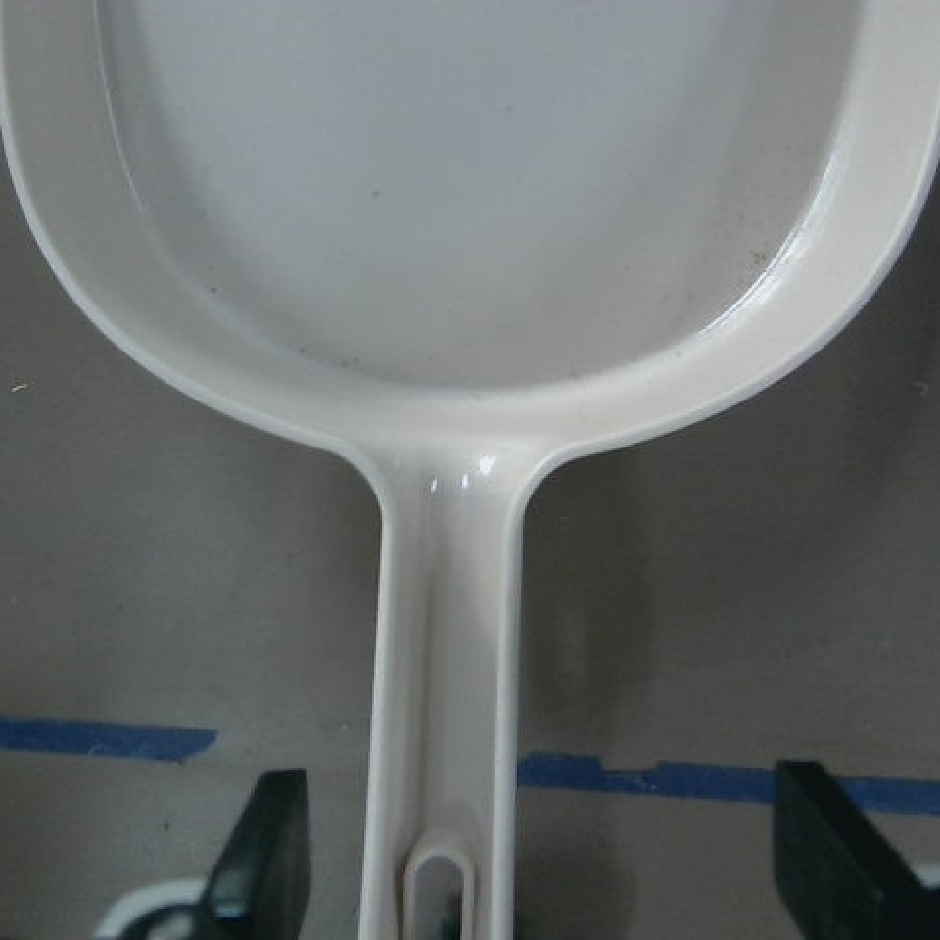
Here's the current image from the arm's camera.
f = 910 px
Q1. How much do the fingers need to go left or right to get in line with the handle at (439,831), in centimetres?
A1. 2 centimetres to the left

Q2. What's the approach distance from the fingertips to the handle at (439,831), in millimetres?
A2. 20 millimetres

